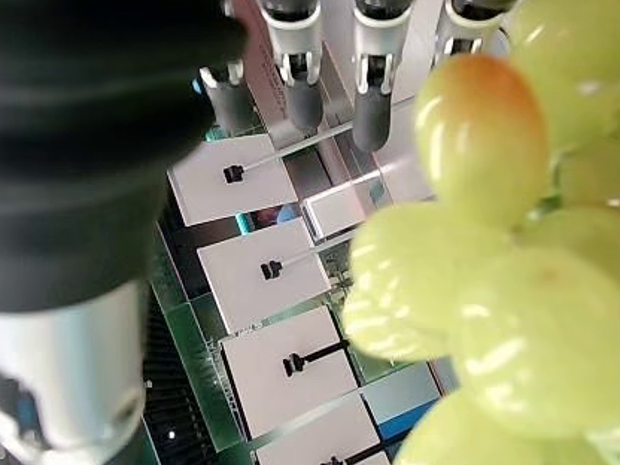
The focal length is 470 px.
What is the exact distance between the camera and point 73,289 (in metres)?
0.07

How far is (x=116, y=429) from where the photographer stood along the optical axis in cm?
10.3

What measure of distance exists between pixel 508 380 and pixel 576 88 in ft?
0.18

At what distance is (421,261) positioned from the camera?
0.260 feet

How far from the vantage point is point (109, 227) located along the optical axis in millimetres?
67

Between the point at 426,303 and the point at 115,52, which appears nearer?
the point at 115,52

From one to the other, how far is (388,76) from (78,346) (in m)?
0.13

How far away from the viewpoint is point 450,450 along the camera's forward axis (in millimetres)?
73

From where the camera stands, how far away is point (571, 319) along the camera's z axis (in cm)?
5.9

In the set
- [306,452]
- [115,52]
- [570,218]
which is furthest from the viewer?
[306,452]

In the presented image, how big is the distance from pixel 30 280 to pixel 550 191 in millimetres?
86

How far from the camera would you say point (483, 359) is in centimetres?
6.4

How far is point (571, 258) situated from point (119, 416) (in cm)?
9.2

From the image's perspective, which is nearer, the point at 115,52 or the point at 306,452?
the point at 115,52

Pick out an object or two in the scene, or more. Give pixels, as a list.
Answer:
- grapes [555, 345]

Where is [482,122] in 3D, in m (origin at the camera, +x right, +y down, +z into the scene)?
(0.028, -0.018, 0.076)

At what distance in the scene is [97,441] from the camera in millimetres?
102

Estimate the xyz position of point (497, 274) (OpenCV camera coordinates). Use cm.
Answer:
(2.6, 0.6, 6.6)
